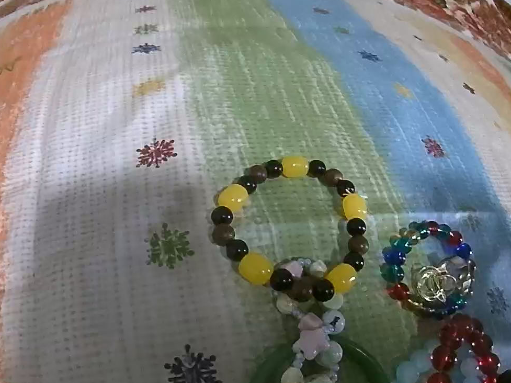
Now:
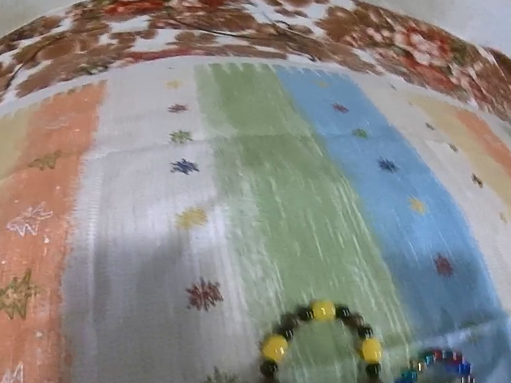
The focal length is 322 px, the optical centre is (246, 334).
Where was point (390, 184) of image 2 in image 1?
[373, 70]
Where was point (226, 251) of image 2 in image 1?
[184, 112]
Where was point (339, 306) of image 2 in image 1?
[312, 161]
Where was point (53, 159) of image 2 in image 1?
[12, 64]
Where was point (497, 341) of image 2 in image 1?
[497, 232]
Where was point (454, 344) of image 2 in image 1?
[450, 223]
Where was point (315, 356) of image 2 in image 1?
[285, 213]
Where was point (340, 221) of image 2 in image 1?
[315, 91]
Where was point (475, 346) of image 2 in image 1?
[473, 231]
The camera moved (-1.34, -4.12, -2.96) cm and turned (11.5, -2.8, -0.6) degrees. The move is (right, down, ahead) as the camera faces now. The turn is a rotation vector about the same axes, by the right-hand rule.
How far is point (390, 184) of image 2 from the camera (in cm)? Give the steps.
Same point in image 1: (373, 70)
Lens distortion: too large to triangulate
Depth by eye: about 24.9 cm
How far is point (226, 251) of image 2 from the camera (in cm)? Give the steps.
Same point in image 1: (184, 112)
Lens distortion: too large to triangulate
Depth by eye: about 20.5 cm
